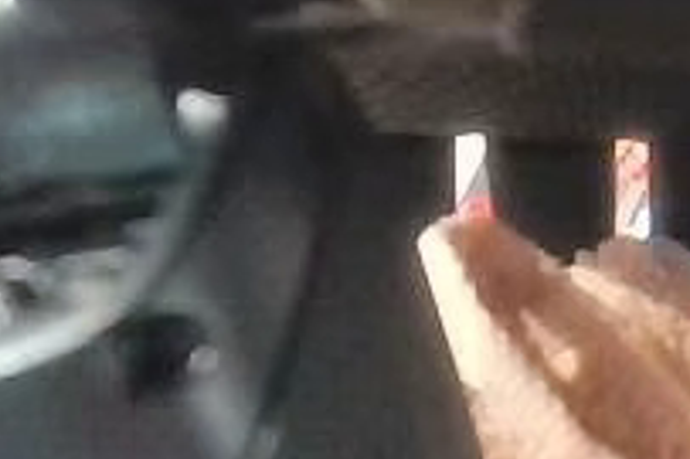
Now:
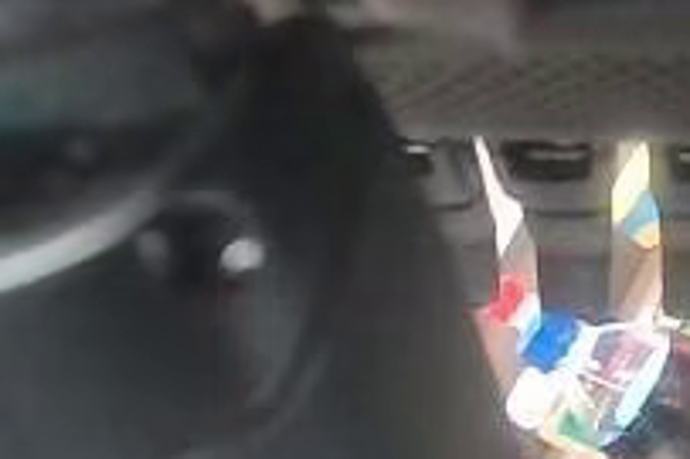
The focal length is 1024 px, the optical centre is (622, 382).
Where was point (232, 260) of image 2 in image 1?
moved
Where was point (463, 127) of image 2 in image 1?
on the gripper
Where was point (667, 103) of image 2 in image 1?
on the gripper
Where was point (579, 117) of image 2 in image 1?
on the gripper
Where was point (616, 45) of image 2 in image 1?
on the gripper
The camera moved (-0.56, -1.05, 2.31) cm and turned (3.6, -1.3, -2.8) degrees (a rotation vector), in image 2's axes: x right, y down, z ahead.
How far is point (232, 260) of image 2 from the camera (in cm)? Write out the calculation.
Match in image 1: it moved, so can't triangulate
Estimated depth ≈ 5.4 cm
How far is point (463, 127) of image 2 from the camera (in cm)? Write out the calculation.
Match in image 1: it moves with the camera, so can't triangulate
Estimated depth ≈ 8.1 cm
